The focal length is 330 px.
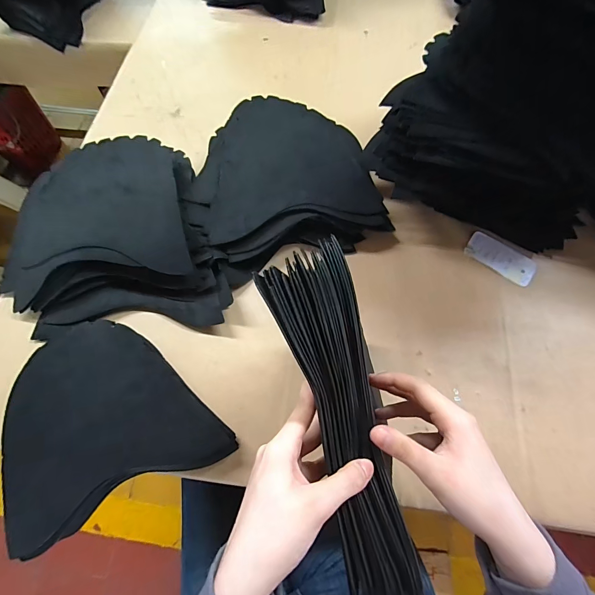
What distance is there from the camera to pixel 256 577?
0.21 m

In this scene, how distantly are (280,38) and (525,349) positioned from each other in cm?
78.3

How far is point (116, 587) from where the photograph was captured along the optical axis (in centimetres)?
98.5

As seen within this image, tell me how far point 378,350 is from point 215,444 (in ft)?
0.79

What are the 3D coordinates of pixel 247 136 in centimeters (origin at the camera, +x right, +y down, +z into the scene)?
(-7.8, -25.1, 51.8)

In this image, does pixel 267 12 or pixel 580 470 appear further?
pixel 267 12

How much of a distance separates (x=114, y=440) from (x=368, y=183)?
50.1cm

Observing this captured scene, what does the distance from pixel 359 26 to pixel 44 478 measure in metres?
0.99

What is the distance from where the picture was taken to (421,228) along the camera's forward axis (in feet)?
1.75

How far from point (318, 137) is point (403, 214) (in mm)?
188

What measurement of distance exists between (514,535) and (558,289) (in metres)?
0.39

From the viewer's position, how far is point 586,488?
393mm

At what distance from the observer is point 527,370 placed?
0.45m

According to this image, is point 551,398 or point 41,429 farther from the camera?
point 551,398

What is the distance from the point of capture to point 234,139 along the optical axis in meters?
0.52

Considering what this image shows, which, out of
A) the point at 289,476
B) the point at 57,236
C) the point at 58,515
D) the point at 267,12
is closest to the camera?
the point at 289,476

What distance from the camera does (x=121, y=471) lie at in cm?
39.0

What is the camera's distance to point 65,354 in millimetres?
413

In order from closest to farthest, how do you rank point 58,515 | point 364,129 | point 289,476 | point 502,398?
point 289,476 → point 58,515 → point 502,398 → point 364,129

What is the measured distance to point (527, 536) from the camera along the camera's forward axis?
237 millimetres

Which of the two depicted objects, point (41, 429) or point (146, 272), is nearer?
point (41, 429)

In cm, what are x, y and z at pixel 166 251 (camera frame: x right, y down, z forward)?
(-18.2, -6.3, 46.2)

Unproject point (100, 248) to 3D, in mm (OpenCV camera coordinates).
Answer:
(-279, -69, 472)
